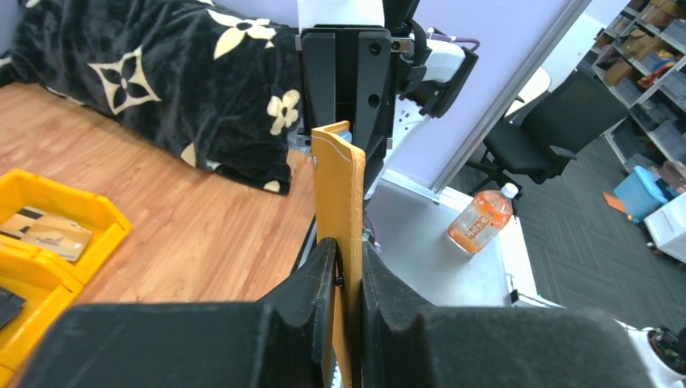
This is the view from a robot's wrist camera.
Operator: how far away is the surface at (242, 255) from the camera in this shot
Answer in cm. Format: JSON
Robot: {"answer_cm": 66.2}
Operator: how far away is the wallet near (337, 182) from the camera in this shot
Answer in cm. Format: JSON
Robot: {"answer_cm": 12.2}
Operator: how far away is the surface at (563, 133) from the camera in this shot
Answer in cm. Format: JSON
Robot: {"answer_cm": 228.6}
Operator: how far away is the orange bottle near (482, 220) from the camera in this shot
Answer in cm. Format: JSON
Robot: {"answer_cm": 81.1}
